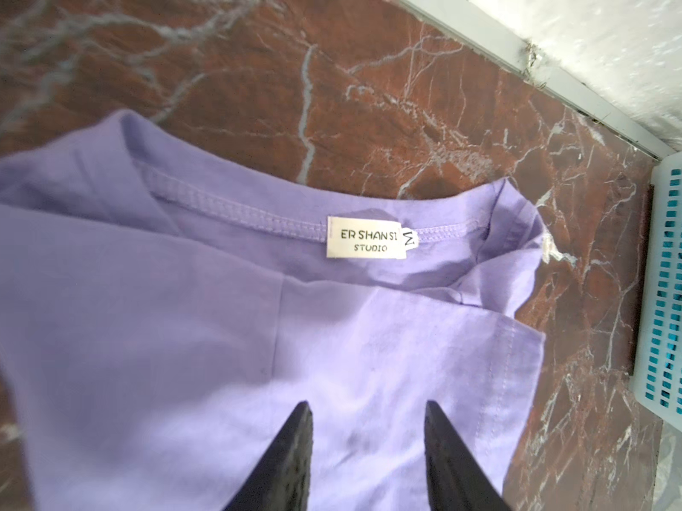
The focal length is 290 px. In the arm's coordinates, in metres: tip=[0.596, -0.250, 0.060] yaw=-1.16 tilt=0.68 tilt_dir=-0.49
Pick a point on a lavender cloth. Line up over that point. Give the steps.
Lavender cloth: pixel (168, 311)
Where the gripper would land: (326, 382)
Offset right in the image: about -0.052 m
Offset up in the image: about 0.035 m
Image right, in the arm's axes = (cos(yaw), sin(yaw)) = (cos(-1.16), sin(-1.16)) = (0.399, -0.917)
Image up, in the arm's axes = (-sin(yaw), cos(yaw)) = (0.917, 0.399)
Move = offset right * image right + offset up * image up = -0.052 * (0.399, -0.917) + 0.035 * (0.917, 0.399) = (0.011, 0.062) m
Target = tip + move = (0.596, -0.250) + (0.011, 0.062) = (0.607, -0.188) m
Length of the move = sqrt(0.011^2 + 0.062^2) = 0.063 m
Lined up before moving (within 0.02 m)? 0.063 >= 0.02, so no
